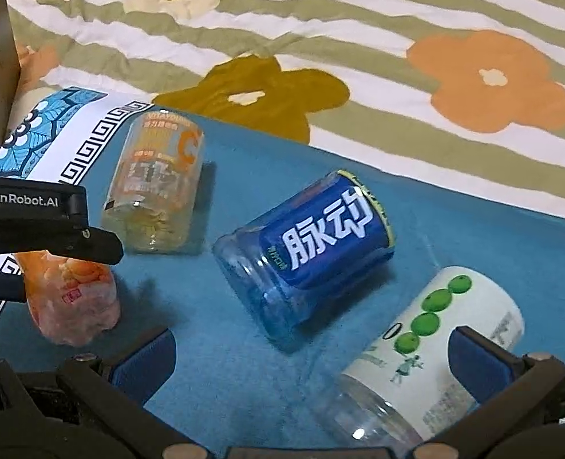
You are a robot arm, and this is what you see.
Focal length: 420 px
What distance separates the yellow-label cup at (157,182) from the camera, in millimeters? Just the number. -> 251
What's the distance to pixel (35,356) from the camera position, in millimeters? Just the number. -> 255
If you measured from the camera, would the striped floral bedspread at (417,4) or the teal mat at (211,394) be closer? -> teal mat
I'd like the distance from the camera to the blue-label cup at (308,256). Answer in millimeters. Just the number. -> 214
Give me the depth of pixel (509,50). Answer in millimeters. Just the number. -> 640
